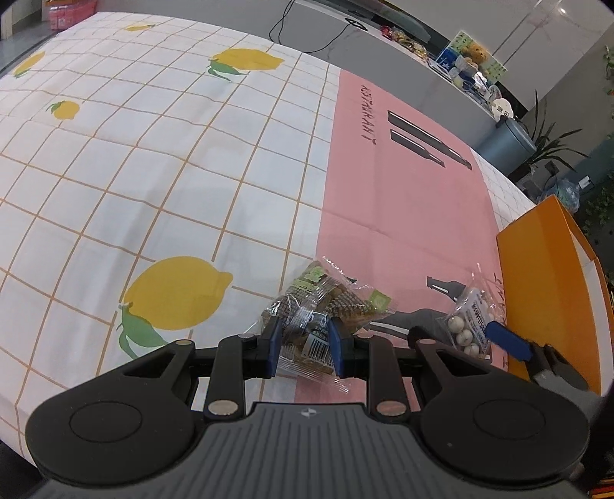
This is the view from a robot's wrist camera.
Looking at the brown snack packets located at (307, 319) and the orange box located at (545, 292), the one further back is the orange box.
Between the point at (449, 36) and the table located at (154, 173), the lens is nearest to the table located at (154, 173).
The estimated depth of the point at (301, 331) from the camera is 0.147 m.
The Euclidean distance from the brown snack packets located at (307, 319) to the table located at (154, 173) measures 0.156 m.
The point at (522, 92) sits 1.184 m from the camera.
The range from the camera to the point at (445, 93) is 1.167 m.
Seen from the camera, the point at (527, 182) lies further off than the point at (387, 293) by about 1.491 m.
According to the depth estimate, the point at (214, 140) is 0.225 m from the camera.
